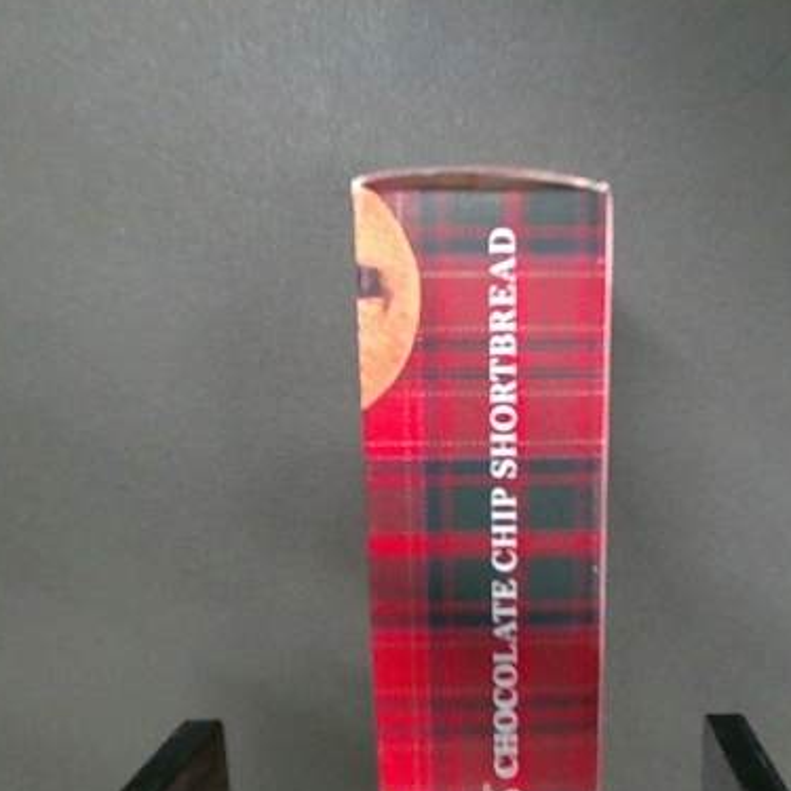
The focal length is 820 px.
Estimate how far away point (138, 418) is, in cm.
21.5
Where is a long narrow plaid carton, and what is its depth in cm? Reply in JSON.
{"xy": [481, 553], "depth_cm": 13.6}
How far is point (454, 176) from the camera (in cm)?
12.3
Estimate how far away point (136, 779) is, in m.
0.124
